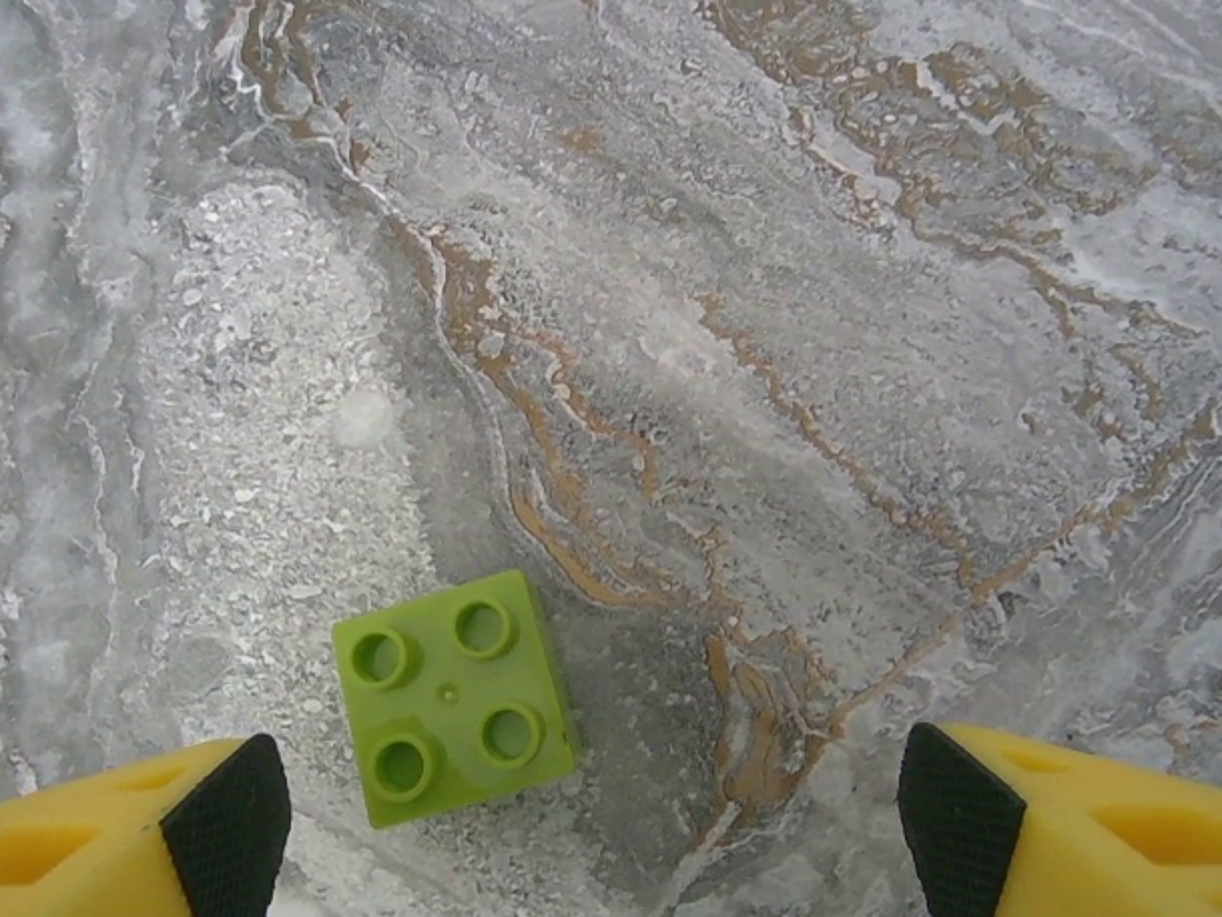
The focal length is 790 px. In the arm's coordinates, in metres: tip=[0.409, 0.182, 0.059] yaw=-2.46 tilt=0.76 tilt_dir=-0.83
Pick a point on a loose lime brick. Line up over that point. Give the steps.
Loose lime brick: pixel (456, 699)
Where the gripper would land: (606, 757)
Offset right in the picture ~ -0.022 m
Offset up in the picture ~ 0.009 m
Picture right, in the arm's axes = (cos(yaw), sin(yaw)) = (cos(-2.46), sin(-2.46)) = (-0.777, -0.630)
Picture up, in the arm's axes = (-sin(yaw), cos(yaw)) = (0.630, -0.777)
Move = offset right * picture right + offset up * picture up = -0.022 * (-0.777, -0.630) + 0.009 * (0.630, -0.777) = (0.023, 0.007) m
Target = tip + move = (0.409, 0.182) + (0.023, 0.007) = (0.432, 0.189) m
Distance to move = sqrt(0.023**2 + 0.007**2) = 0.024 m
Already lined up (within 0.02 m)? 0.024 >= 0.02, so no
